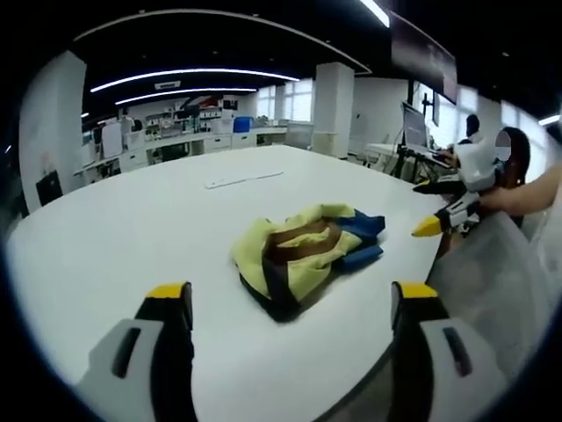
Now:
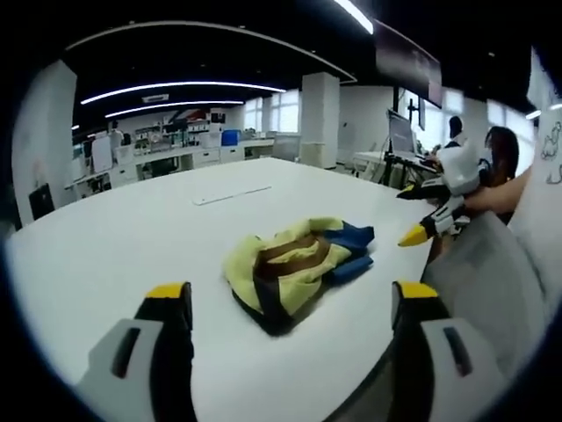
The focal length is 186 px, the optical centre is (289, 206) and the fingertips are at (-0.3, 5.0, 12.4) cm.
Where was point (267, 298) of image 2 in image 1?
[275, 283]
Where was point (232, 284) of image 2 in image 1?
[240, 267]
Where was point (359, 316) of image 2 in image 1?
[367, 304]
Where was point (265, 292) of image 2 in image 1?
[273, 276]
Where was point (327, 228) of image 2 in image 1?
[338, 214]
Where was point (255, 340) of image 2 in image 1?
[261, 327]
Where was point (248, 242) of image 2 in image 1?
[258, 225]
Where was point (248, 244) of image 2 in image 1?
[258, 228]
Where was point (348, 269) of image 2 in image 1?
[358, 257]
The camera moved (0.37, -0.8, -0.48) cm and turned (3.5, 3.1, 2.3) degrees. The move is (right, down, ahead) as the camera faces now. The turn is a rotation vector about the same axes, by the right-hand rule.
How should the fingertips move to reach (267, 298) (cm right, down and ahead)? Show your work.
Match in image 1: (275, 283)
Lens distortion: small
Corrected for the turn = (275, 283) rotated by (-3.5, -3.1, -2.3) degrees = (268, 298)
Disparity in x = 268 - 267 = 1 px, too small to triangulate
Depth by eye: about 20.6 cm
Right of the camera: about -2.7 cm
Down from the camera: about 11.2 cm
From the fingertips = (right, down, depth) - fingertips = (-2.7, 11.2, 20.6) - (-0.3, 5.0, 12.4) = (-2.4, 6.2, 8.2) cm
Between the fingers? no
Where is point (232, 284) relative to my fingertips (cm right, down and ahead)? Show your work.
Match in image 1: (240, 267)
Lens distortion: small
Corrected for the turn = (240, 267) rotated by (-3.5, -3.1, -2.3) degrees = (231, 283)
Disparity in x = 231 - 232 = -1 px, too small to triangulate
Depth by eye: about 23.8 cm
Right of the camera: about -8.1 cm
Down from the camera: about 11.0 cm
From the fingertips = (right, down, depth) - fingertips = (-8.1, 11.0, 23.8) - (-0.3, 5.0, 12.4) = (-7.8, 6.0, 11.4) cm
Between the fingers? no
